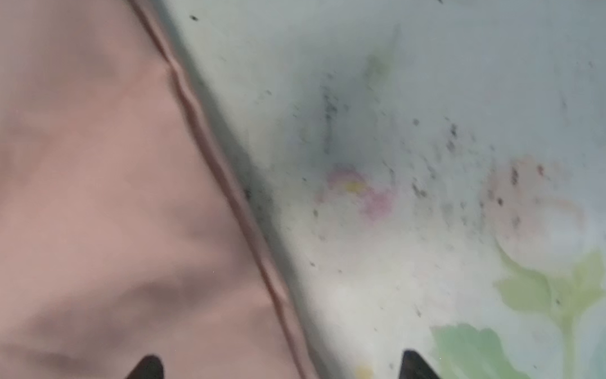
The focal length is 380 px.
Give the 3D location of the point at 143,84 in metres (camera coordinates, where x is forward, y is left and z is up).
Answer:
(0.147, 0.065, 0.040)

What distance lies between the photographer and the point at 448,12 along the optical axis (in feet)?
0.474

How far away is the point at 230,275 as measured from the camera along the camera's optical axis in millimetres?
158

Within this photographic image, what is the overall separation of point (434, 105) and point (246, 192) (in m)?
0.080

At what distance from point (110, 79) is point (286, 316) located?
0.377 feet

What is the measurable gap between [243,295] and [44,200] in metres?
0.087

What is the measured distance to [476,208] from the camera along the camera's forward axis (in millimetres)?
153

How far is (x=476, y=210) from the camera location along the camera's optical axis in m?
0.153

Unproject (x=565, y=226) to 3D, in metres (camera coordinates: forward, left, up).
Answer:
(0.153, -0.098, -0.012)

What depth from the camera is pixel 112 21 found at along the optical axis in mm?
144

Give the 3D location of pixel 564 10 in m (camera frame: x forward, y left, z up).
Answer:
(0.143, -0.096, 0.062)

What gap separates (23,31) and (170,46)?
60 mm

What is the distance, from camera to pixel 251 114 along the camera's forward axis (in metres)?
0.151

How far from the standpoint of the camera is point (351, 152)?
15.2 centimetres

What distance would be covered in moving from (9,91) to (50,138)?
2.3 cm

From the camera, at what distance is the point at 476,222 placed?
0.154 metres

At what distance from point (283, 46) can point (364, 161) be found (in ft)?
0.175

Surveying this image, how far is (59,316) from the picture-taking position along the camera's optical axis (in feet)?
0.485
